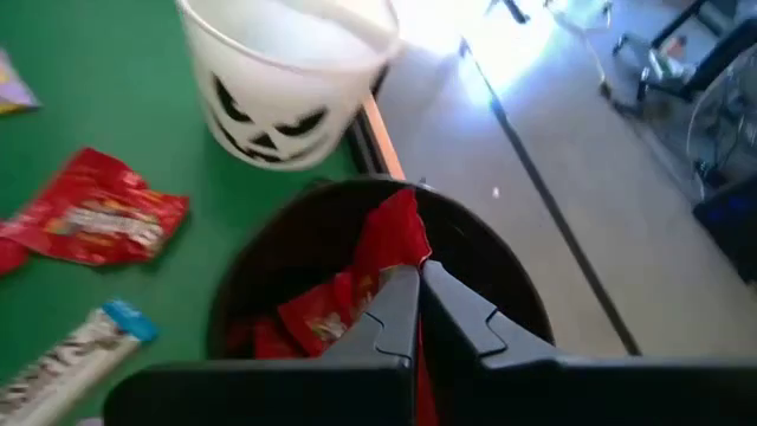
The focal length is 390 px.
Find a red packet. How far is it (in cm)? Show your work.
Pixel: (98, 220)
Edges: (45, 190), (156, 251)
Apparent size = √((156 − 45)² + (251 − 190)²) = 127 px
Physical size ≈ 7.6 cm
Distance = focal length × physical size / apparent size = 390 × 7.6 / 127 = 23.3 cm
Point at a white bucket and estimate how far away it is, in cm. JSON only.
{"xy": [296, 104], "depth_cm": 24.3}
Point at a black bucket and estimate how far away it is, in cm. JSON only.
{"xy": [298, 252], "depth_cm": 19.4}
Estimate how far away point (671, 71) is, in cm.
277.5
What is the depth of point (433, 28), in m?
2.306
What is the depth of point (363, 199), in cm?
19.7
